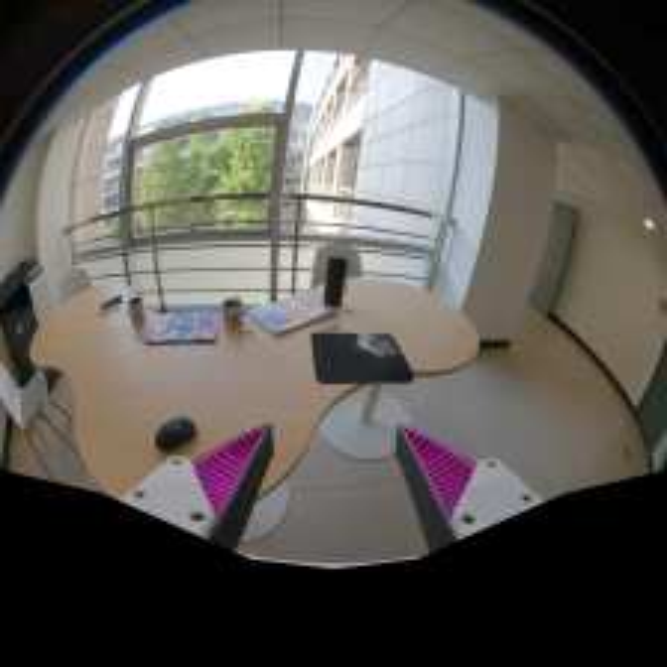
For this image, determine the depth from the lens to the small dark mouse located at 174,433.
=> 17.8 inches
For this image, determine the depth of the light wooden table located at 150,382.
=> 23.5 inches
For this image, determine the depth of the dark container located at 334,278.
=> 41.2 inches
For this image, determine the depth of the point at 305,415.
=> 23.8 inches
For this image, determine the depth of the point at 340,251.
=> 71.6 inches
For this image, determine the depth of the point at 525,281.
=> 80.2 inches
